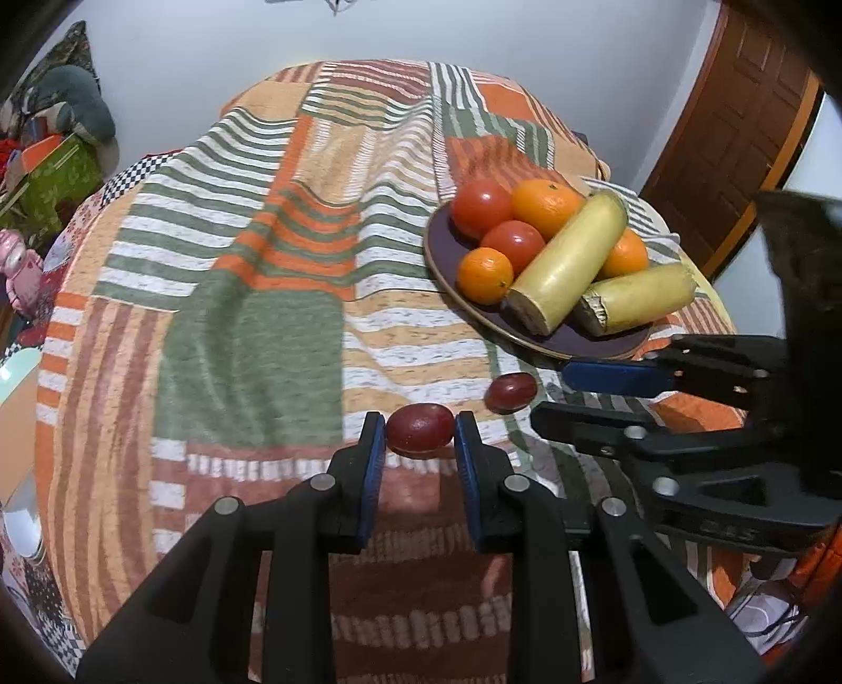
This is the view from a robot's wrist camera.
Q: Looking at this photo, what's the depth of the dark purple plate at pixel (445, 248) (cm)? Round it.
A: Roughly 22cm.
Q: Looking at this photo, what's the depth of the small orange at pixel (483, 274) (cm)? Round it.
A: Roughly 18cm.
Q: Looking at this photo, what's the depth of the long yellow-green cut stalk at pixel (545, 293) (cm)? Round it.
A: Roughly 16cm.
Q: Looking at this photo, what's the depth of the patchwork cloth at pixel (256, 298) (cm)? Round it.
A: Roughly 17cm.
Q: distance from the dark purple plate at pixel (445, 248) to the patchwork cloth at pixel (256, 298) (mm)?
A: Looks like 129mm.
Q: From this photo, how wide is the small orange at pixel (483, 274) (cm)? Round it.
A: It measures about 3cm.
